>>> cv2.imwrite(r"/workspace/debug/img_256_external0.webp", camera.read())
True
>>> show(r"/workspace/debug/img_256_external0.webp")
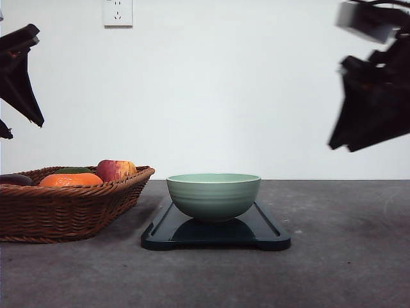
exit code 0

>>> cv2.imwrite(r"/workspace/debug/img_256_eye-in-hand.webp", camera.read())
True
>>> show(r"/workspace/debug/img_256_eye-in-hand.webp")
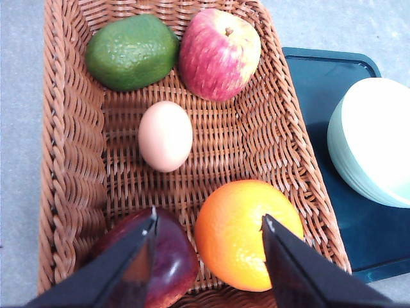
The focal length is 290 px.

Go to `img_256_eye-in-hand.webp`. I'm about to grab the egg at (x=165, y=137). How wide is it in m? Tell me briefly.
The breadth of the egg at (x=165, y=137) is about 0.04 metres.
